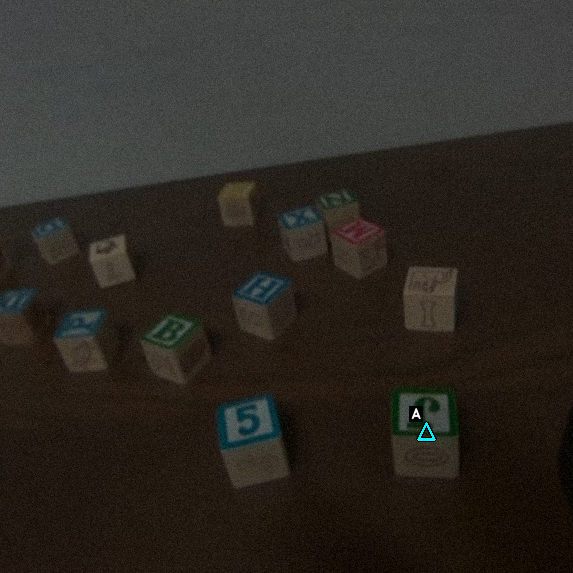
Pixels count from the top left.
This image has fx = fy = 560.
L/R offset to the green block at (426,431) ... 7.1 cm right.
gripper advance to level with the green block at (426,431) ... 12.7 cm.
